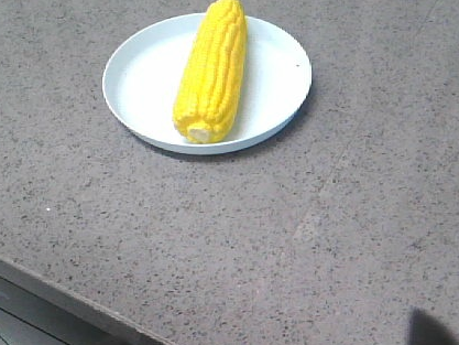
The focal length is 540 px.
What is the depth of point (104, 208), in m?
0.418
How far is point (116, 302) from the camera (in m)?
0.369
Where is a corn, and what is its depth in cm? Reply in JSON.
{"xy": [205, 108], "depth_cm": 42.4}
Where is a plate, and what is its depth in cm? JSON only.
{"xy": [143, 71], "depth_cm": 51.3}
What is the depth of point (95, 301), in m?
0.370
